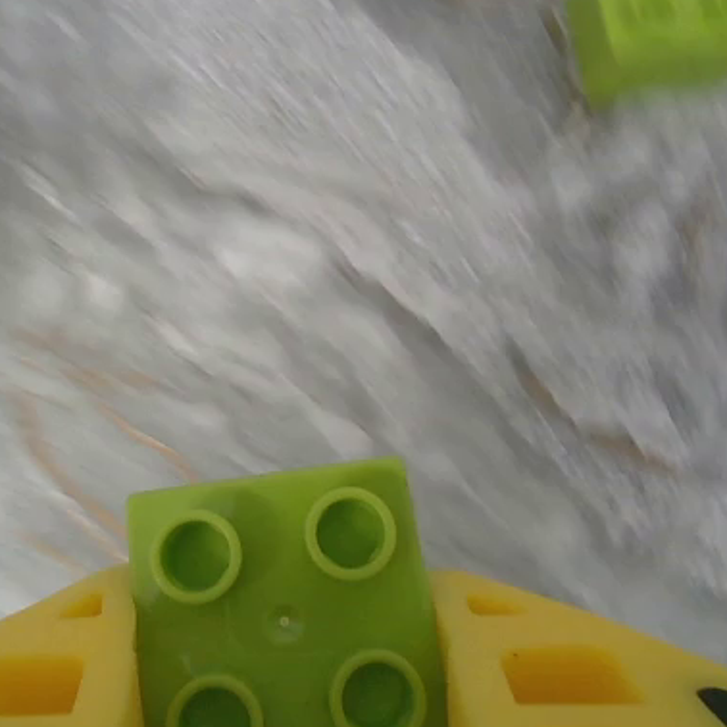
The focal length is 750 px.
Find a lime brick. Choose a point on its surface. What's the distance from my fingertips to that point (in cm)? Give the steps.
Where the fingertips would meet: pixel (293, 610), depth ≈ 9.3 cm
Lime brick: pixel (289, 651), depth ≈ 7.8 cm
Forward = object depth - fingertip depth = 7.8 - 9.3 = -1.5 cm
Right of the fingertips ≈ -0.1 cm
Down from the fingertips ≈ -0.1 cm
Straight-line distance = √(forward² + right² + down²) = √((-1.5)² + (-0.1)² + (-0.1)²) = 1.5 cm
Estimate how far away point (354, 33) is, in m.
0.178
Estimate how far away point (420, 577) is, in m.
0.081
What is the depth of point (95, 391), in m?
0.159
